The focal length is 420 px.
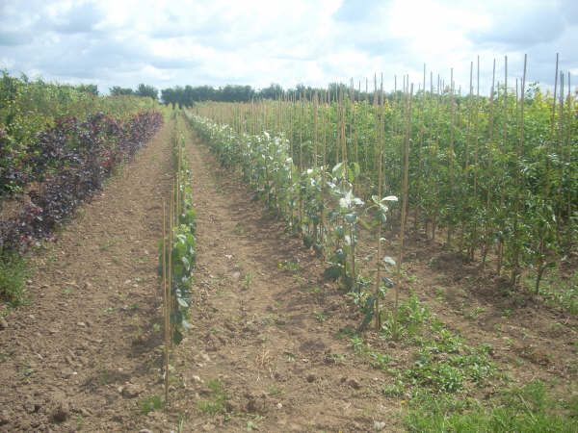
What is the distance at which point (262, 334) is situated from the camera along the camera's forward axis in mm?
4109

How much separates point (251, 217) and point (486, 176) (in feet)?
14.7

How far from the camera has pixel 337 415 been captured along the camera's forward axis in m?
2.97

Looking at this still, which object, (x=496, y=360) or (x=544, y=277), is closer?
(x=496, y=360)

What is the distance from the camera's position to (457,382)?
325 cm

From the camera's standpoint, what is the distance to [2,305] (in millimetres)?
4469

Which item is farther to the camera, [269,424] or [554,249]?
[554,249]

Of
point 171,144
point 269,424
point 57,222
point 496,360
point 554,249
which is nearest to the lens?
point 269,424

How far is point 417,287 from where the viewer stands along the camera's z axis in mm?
5184

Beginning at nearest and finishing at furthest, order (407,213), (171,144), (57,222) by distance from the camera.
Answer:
(57,222)
(407,213)
(171,144)

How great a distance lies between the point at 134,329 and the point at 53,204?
3.30 metres

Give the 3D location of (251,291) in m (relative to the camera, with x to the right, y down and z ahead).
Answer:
(-0.45, 0.91, 5.12)

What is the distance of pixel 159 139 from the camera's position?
86.9ft

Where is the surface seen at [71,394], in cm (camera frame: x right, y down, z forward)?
(-168, 137, 323)

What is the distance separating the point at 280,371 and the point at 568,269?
4.14 m

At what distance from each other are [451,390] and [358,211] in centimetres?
599

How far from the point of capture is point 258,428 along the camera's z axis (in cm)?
285

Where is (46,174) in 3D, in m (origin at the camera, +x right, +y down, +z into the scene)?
(-4.09, -0.71, 7.05)

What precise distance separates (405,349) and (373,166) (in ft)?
16.4

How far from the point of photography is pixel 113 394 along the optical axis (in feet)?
10.5

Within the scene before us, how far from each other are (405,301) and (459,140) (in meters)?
3.34

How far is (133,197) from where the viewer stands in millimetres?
9859
